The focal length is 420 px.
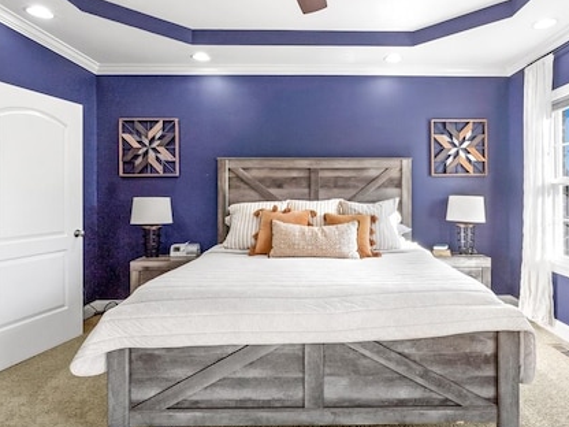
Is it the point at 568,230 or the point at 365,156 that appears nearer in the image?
the point at 568,230

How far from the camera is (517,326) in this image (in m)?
1.92

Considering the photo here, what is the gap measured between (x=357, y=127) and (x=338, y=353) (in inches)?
108

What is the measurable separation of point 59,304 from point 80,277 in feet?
0.93

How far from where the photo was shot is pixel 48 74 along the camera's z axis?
3.72m

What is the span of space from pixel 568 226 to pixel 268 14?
10.2ft

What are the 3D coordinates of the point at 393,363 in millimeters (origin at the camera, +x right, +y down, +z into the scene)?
(534, 726, 2033)

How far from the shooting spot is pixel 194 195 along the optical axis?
4.41 m

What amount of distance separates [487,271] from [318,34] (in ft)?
8.58

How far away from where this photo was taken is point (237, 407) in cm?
213

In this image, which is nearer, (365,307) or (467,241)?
(365,307)

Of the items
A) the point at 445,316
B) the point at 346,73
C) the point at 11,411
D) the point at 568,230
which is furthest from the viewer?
the point at 346,73

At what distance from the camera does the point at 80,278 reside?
3868mm

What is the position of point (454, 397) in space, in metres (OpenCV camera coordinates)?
(0.83, 0.90, 2.02)

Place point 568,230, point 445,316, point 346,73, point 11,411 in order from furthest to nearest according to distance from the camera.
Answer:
point 346,73
point 568,230
point 11,411
point 445,316

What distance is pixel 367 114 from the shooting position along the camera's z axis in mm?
4246

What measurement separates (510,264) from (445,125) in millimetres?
1596

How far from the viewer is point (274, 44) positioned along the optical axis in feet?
12.0

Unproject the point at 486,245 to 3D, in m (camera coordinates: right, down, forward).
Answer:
(2.13, 0.34, 4.24)

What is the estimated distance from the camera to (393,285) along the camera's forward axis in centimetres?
222

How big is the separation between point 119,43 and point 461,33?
9.55 ft

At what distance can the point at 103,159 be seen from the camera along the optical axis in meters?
4.49

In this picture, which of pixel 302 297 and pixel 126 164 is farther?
pixel 126 164
